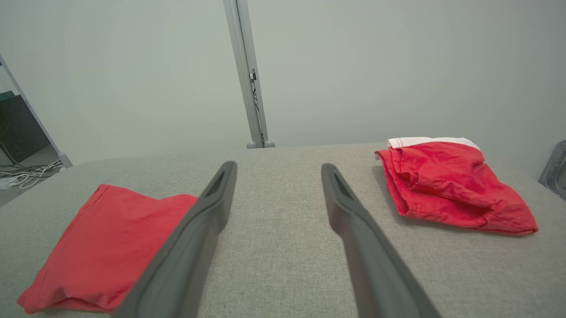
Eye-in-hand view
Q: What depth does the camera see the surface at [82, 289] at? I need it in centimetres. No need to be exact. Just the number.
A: 20
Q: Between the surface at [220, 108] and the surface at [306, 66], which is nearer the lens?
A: surface at [306, 66]
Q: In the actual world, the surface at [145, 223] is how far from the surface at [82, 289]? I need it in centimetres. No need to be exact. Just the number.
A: 8
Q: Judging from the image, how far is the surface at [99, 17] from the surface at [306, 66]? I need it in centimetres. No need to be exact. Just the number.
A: 70
